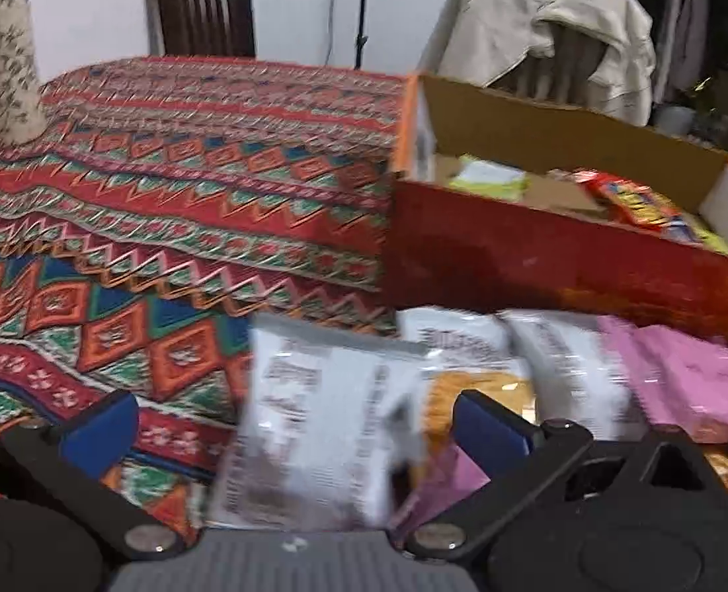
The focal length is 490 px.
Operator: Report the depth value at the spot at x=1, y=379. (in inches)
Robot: 6.5 in
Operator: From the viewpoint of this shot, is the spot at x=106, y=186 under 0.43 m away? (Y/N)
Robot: Y
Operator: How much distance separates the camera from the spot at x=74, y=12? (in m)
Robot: 0.529 m
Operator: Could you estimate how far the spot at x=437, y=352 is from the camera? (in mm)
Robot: 190 mm
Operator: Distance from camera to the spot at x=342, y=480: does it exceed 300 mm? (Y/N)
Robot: N
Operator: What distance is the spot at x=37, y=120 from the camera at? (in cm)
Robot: 37.5 cm
